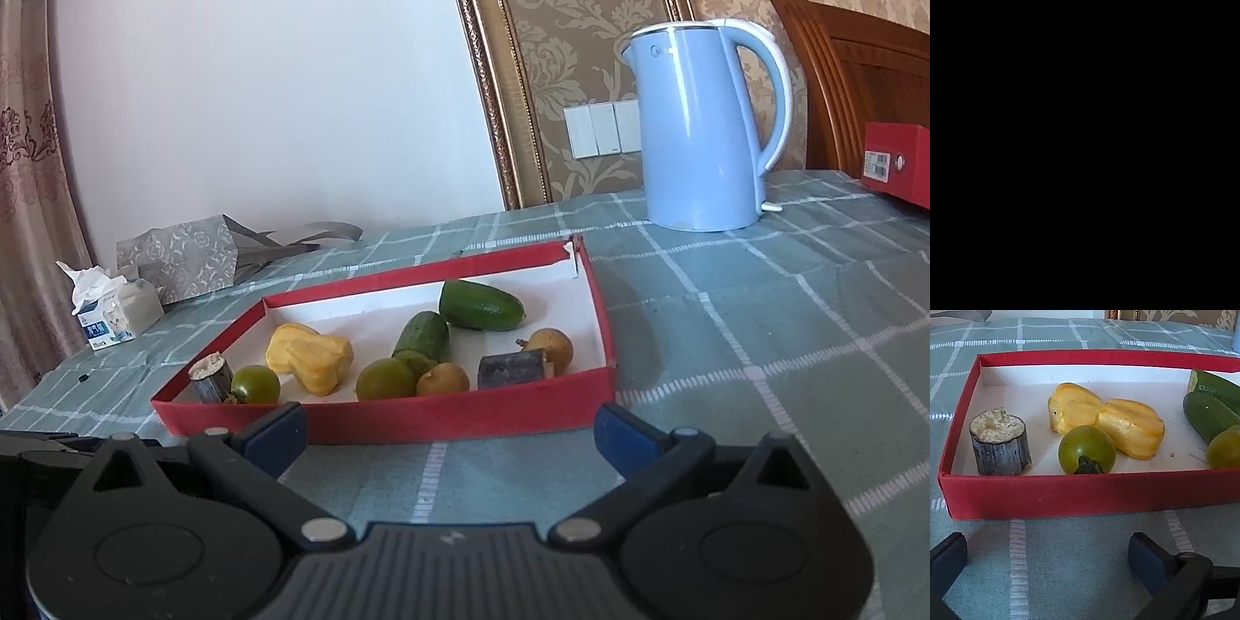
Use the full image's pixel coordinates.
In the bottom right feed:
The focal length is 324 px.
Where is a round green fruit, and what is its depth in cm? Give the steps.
Pixel: (1087, 449)
Edges: (1057, 450), (1115, 449)
Apparent span = sqrt((1115 - 1057)**2 + (450 - 449)**2) = 58 px
Physical span ~ 3.5 cm
Distance = focal length * physical span / apparent span = 324 * 3.5 / 58 = 19.6 cm
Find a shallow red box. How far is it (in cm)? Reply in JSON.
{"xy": [1138, 495], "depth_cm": 17.0}
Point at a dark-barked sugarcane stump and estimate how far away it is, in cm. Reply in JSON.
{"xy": [1000, 444], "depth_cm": 18.6}
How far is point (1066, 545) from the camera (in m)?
0.165
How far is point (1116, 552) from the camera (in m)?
0.161
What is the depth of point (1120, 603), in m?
0.137
